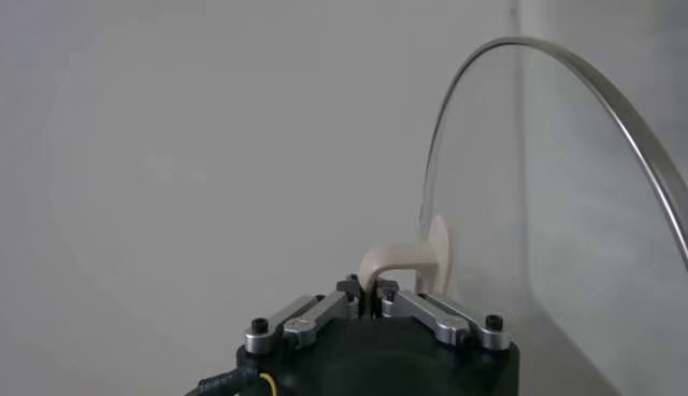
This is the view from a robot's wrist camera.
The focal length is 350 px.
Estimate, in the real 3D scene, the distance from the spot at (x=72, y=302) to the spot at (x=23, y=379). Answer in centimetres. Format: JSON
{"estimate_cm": 17.9}
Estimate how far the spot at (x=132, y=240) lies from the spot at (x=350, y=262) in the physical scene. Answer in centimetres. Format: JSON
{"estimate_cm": 31.0}
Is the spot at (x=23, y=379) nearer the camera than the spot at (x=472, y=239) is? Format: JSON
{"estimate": false}
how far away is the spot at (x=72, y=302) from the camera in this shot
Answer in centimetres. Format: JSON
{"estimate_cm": 52.2}
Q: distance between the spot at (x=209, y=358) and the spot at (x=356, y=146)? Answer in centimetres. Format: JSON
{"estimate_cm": 39.7}
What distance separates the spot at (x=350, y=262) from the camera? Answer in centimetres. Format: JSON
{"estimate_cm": 49.4}
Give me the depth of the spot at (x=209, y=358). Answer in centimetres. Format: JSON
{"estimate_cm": 54.4}
